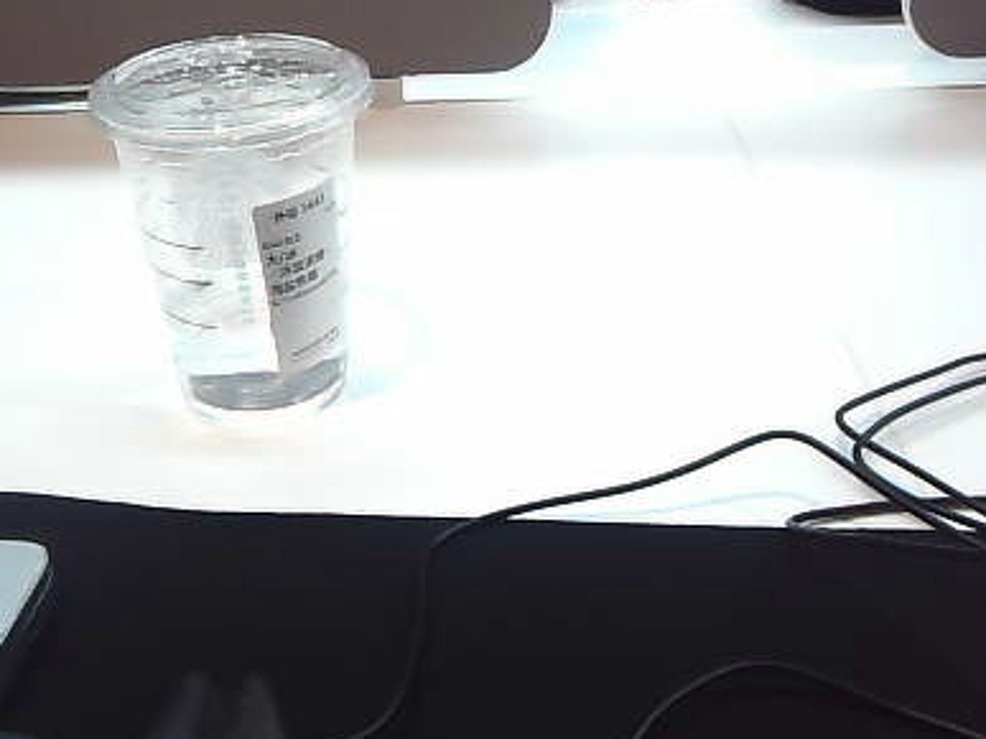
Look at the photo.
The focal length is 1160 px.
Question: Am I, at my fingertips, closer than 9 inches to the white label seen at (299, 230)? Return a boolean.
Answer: False

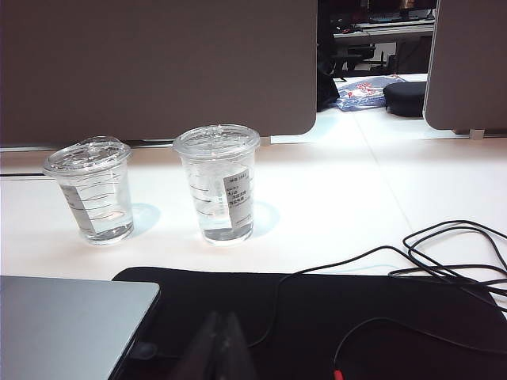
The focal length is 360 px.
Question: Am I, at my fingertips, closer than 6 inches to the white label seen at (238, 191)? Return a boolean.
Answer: False

